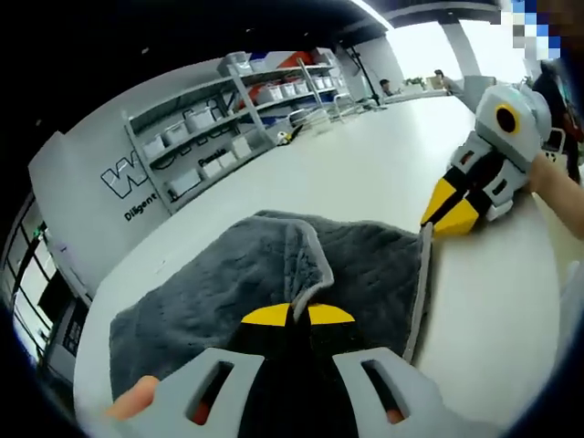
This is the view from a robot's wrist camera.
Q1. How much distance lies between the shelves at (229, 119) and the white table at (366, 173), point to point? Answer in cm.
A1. ~219.5cm

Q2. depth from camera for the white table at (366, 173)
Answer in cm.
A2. ~31.7cm

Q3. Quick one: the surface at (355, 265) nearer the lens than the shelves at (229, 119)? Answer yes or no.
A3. yes

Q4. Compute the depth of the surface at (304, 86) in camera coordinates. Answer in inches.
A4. ~113.0in

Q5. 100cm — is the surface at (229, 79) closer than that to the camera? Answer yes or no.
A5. no

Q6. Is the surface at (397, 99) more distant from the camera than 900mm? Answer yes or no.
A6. yes

